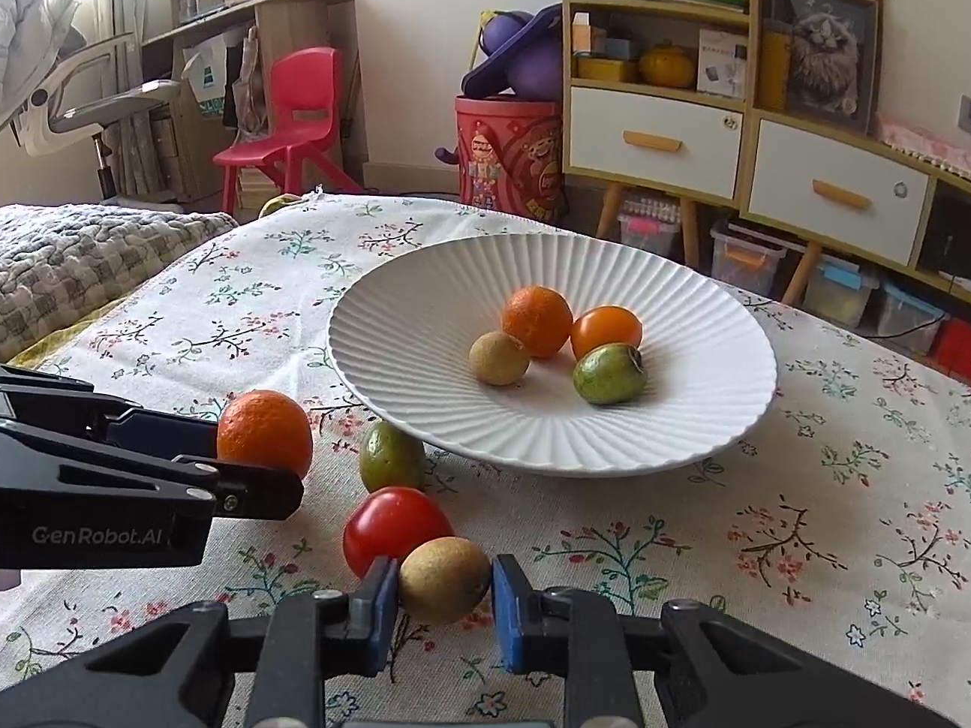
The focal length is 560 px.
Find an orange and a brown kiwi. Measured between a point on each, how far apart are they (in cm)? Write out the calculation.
Orange: pixel (265, 429), depth ≈ 19.2 cm
Brown kiwi: pixel (443, 577), depth ≈ 13.3 cm
Offset across the image ≈ 7.3 cm
Depth offset = 19.2 − 13.3 = 5.9 cm
Straight-line distance = √(offset across the image² + depth offset²) = √(7.3² + 5.9²) = 9.4 cm
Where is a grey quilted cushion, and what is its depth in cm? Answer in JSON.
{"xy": [43, 268], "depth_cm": 36.3}
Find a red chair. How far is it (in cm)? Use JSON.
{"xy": [289, 124], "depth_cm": 135.7}
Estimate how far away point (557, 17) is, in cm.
90.9
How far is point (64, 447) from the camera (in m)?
0.120
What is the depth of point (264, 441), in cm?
19.2
